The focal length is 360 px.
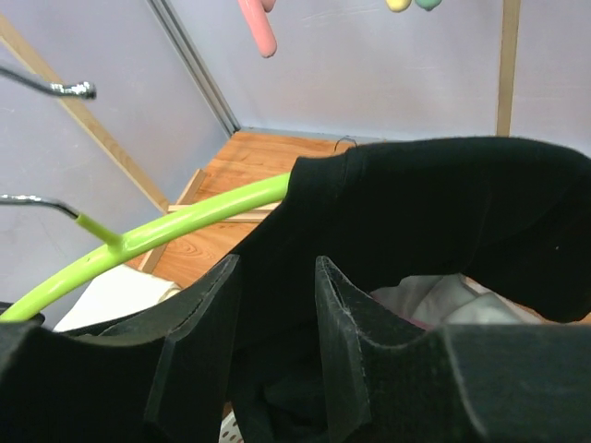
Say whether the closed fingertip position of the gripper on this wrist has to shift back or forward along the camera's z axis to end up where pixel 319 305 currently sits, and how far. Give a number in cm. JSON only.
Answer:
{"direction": "back", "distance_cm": 2.8}

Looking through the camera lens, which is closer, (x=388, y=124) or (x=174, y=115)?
(x=388, y=124)

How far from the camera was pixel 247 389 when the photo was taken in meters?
0.28

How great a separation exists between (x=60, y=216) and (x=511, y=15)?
74.7 centimetres

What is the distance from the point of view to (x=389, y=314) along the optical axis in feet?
0.29

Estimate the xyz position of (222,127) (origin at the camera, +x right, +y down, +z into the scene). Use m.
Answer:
(-0.185, -0.239, 0.940)

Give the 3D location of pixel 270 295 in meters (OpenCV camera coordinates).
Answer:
(-0.013, 0.042, 0.199)

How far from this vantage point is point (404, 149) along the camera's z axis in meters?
0.14

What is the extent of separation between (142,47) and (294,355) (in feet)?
2.36

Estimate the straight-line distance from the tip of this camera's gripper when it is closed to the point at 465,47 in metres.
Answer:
0.51

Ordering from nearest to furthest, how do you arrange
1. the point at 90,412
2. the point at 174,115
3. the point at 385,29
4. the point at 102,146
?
the point at 90,412
the point at 385,29
the point at 102,146
the point at 174,115

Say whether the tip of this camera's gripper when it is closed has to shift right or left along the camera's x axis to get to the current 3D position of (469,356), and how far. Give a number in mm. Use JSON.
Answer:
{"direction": "right", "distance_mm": 22}

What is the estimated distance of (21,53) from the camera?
492 millimetres

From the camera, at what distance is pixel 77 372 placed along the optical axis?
0.138 ft

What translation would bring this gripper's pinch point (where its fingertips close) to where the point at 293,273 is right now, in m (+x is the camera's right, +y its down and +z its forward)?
(0.007, 0.008, 0.036)

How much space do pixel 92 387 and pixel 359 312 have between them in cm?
6.0

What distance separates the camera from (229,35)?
717 millimetres

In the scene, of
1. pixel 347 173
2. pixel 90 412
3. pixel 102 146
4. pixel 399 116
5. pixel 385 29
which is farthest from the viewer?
pixel 399 116

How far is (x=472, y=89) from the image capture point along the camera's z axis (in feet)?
1.79

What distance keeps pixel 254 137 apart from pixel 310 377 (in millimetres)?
688

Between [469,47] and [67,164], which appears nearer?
[469,47]

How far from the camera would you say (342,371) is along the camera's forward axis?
0.07 metres

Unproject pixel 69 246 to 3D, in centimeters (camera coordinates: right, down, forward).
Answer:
(-43.8, 5.4, 69.9)

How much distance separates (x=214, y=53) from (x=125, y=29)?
18.0 cm

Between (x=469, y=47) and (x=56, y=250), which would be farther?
(x=56, y=250)

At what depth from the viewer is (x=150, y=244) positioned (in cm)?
13.4
